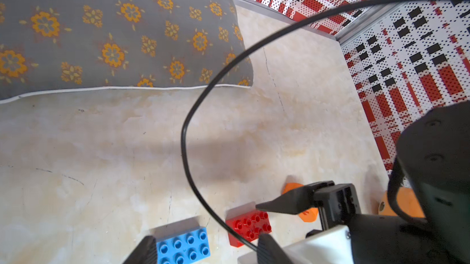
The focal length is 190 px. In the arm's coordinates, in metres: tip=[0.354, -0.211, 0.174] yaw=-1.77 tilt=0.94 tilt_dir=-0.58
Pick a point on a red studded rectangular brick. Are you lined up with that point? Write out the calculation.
Red studded rectangular brick: pixel (250, 224)
Where the gripper would land if it went straight down: (145, 229)
Offset right in the image ≈ 0.139 m
Offset up in the image ≈ 0.004 m
Image right, in the arm's axes = (cos(yaw), sin(yaw)) = (cos(-1.77), sin(-1.77)) = (-0.198, -0.980)
Image up, in the arm's axes = (-sin(yaw), cos(yaw)) = (0.980, -0.198)
Move = offset right · image right + offset up · image up = 0.139 · (-0.198, -0.980) + 0.004 · (0.980, -0.198) = (-0.024, -0.137) m
New position = tip + move = (0.354, -0.211) + (-0.024, -0.137) = (0.330, -0.348) m
Length of the move = √((-0.024)² + (-0.137)²) = 0.139 m
Lined up (within 0.02 m)? 0.139 ≥ 0.02, so no
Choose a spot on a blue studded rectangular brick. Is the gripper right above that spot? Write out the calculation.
Blue studded rectangular brick: pixel (185, 249)
Where the gripper would land if it went straight down: (145, 229)
Offset right in the image ≈ 0.044 m
Offset up in the image ≈ -0.021 m
Image right, in the arm's axes = (cos(yaw), sin(yaw)) = (cos(-1.77), sin(-1.77)) = (-0.198, -0.980)
Image up, in the arm's axes = (-sin(yaw), cos(yaw)) = (0.980, -0.198)
Move = offset right · image right + offset up · image up = 0.044 · (-0.198, -0.980) + (-0.021) · (0.980, -0.198) = (-0.029, -0.039) m
New position = tip + move = (0.354, -0.211) + (-0.029, -0.039) = (0.325, -0.250) m
Length of the move = √((-0.029)² + (-0.039)²) = 0.049 m
Lined up (within 0.02 m)? 0.049 ≥ 0.02, so no
